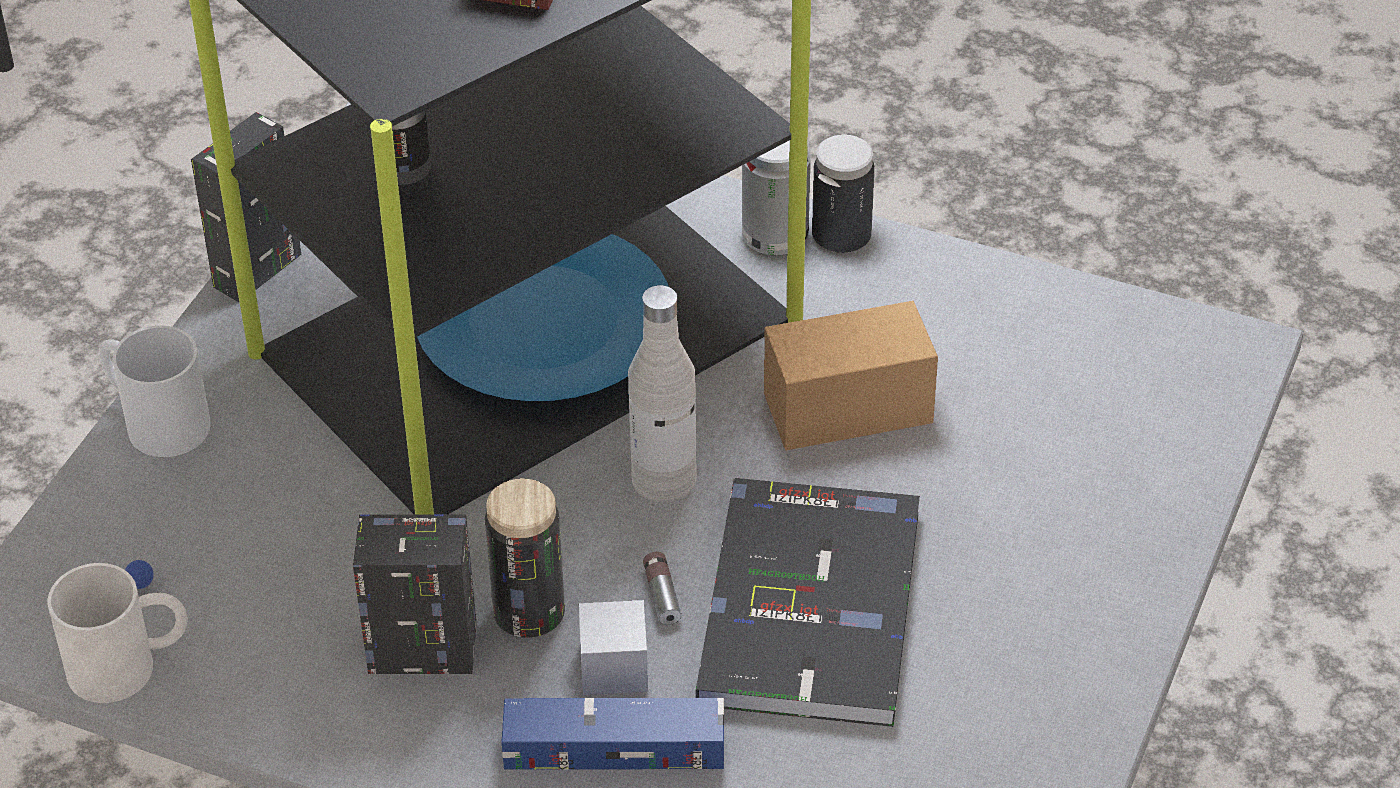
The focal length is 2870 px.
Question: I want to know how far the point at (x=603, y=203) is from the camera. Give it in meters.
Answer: 2.57 meters

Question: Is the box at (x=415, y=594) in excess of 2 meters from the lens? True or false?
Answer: true

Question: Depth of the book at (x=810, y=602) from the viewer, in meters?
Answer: 2.53 meters

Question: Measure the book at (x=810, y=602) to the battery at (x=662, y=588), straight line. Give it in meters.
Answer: 0.13 meters

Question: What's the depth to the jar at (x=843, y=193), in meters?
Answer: 2.82 meters

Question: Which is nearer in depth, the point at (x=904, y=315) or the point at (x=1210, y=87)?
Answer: the point at (x=904, y=315)

